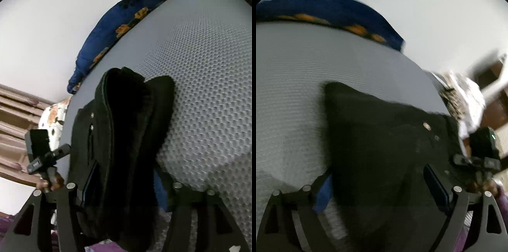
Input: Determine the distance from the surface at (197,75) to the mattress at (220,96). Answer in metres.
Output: 0.039
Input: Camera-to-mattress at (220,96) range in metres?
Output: 0.081
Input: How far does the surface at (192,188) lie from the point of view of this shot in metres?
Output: 0.077
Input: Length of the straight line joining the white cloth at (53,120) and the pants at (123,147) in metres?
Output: 0.903
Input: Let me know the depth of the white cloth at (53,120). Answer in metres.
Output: 0.807
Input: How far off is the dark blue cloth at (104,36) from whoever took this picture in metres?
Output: 0.373
